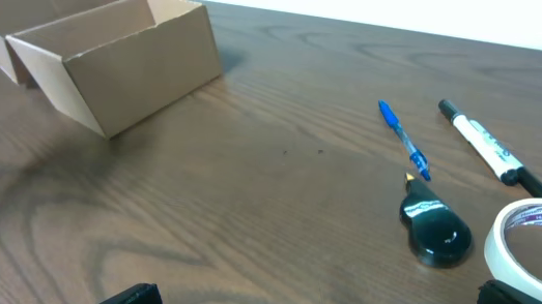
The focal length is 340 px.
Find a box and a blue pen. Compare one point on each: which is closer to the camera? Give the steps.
Box: pixel (118, 58), depth ≈ 36.8 cm
Blue pen: pixel (418, 159), depth ≈ 33.0 cm
Comparison: 33.0 < 36.8
Closer: blue pen
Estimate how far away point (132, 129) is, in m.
0.414
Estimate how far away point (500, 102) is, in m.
0.409
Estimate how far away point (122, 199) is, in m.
0.327
